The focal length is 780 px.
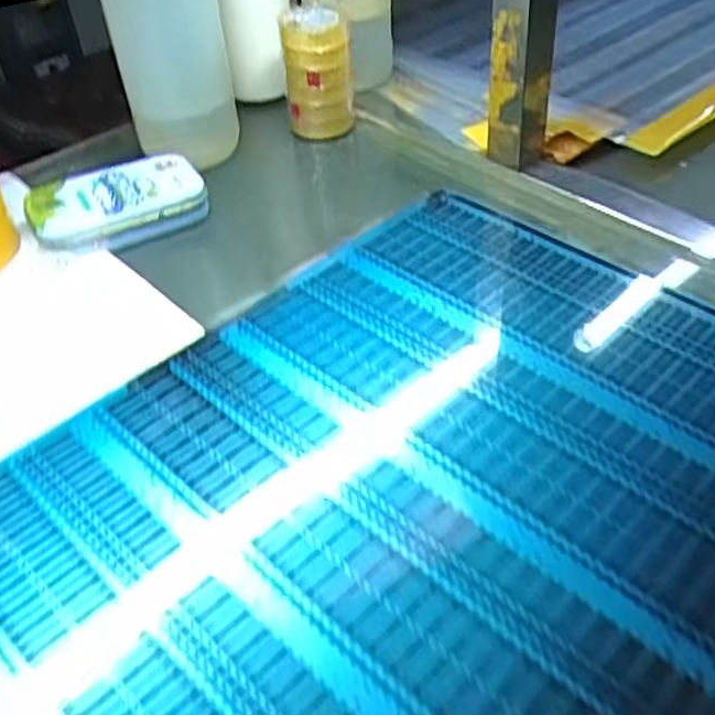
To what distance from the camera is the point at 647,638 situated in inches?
11.21

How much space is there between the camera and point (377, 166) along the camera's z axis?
1.923 feet

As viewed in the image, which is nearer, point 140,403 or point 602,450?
point 602,450

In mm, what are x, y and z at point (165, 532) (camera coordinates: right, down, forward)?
(-82, 75, 334)

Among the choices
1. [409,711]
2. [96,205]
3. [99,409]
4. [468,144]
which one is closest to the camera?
[409,711]

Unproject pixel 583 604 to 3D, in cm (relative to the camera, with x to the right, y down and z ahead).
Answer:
(8.7, 9.5, 29.8)

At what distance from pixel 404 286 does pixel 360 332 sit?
1.80 inches

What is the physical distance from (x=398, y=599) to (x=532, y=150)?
1.221 ft

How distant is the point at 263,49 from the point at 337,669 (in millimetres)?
546

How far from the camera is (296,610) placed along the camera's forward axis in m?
0.303

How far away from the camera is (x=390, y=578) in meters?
0.311

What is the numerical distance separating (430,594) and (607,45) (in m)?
0.518

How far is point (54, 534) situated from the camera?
0.339 m

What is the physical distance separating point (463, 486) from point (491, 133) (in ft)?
1.022

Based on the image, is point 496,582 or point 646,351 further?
point 646,351

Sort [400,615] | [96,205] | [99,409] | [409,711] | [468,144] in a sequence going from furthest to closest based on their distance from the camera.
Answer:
[468,144] → [96,205] → [99,409] → [400,615] → [409,711]

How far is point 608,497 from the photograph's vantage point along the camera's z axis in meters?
0.334

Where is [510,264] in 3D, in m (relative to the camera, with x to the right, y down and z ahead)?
(0.091, -0.055, 0.461)

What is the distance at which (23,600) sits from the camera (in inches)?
12.38

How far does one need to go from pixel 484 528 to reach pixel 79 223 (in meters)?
0.320

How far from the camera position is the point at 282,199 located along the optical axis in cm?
65.1

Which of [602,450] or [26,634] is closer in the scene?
[26,634]

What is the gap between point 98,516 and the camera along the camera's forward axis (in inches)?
13.55
